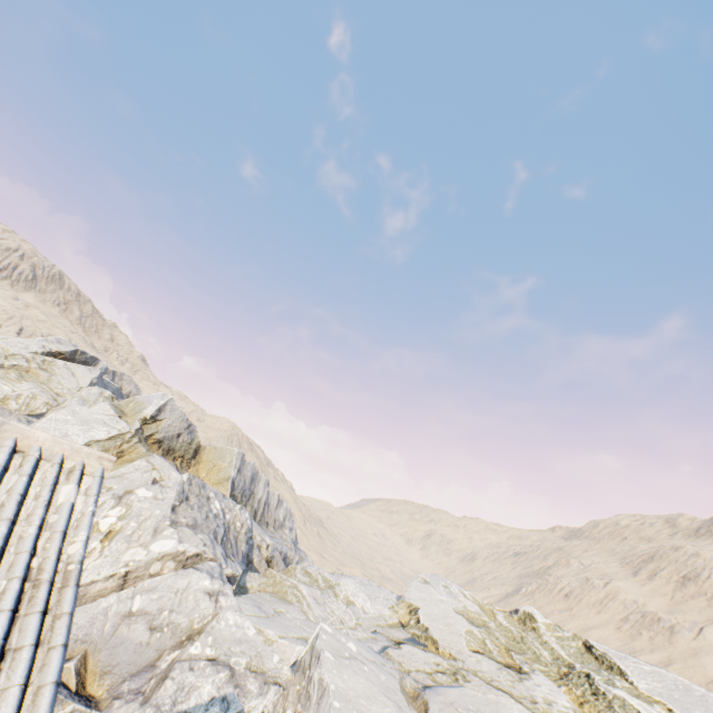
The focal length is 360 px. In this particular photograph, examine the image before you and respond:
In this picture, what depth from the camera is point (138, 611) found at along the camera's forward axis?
10344 mm

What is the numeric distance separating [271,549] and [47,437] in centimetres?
2227

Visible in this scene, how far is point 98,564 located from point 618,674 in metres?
17.4

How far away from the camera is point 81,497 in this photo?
3172 millimetres

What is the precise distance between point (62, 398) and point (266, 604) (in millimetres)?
20338

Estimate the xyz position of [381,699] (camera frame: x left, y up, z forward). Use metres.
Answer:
(-0.60, -8.18, 8.51)

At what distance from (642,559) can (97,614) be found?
320 feet

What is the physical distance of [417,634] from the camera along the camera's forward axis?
14.3 m

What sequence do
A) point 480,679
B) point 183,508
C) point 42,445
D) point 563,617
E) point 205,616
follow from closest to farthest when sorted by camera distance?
point 42,445 → point 205,616 → point 480,679 → point 183,508 → point 563,617

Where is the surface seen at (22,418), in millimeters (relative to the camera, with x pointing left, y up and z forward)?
(20401, -3780, 21797)

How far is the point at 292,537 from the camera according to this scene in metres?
33.7

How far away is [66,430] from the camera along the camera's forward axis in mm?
20156

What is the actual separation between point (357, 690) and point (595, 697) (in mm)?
8343

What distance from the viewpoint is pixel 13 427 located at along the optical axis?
2.97 m

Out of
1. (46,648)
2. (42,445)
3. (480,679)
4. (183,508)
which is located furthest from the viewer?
(183,508)

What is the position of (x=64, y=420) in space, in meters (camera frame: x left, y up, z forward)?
(16.91, -3.70, 20.61)

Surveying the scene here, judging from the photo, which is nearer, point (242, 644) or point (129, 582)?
point (242, 644)

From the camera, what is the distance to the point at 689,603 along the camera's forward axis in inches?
2109

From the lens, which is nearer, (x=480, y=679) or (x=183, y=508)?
(x=480, y=679)

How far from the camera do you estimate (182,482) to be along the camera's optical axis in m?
16.1

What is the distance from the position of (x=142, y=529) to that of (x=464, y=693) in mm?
11616

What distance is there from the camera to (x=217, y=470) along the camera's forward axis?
1001 inches
